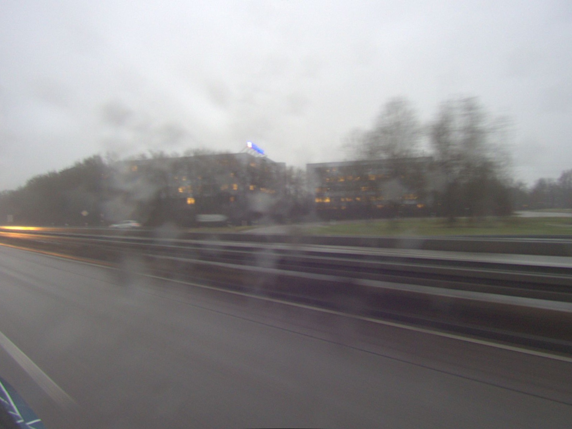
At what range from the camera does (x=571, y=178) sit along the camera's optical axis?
73.0m

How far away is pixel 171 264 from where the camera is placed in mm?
11864

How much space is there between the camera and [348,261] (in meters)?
6.54

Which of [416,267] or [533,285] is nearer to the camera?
[533,285]

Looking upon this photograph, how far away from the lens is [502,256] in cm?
519

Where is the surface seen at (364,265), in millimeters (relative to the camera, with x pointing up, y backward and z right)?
(-878, -6269, 1371)

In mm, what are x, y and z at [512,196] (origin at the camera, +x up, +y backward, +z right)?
(1626, -33935, 21549)

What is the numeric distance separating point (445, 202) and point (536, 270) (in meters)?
39.9

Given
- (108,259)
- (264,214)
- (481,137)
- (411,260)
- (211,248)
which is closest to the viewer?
(411,260)

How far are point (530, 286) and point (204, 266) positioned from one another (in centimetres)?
886

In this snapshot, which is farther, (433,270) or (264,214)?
(264,214)

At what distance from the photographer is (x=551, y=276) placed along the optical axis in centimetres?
451

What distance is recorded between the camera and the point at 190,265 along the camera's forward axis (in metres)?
11.1

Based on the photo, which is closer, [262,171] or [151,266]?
[151,266]

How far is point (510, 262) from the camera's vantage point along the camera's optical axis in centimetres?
535

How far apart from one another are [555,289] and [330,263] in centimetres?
339

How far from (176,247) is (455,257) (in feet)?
26.8

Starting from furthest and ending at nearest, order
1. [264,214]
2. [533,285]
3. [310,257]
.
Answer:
1. [264,214]
2. [310,257]
3. [533,285]

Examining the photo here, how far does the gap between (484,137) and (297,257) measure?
1228 inches

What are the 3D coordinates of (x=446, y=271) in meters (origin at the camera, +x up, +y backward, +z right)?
(-0.83, -5.35, 2.41)

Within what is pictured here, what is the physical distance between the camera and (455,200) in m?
34.1

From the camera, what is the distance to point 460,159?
34.1 m

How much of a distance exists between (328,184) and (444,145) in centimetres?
4563
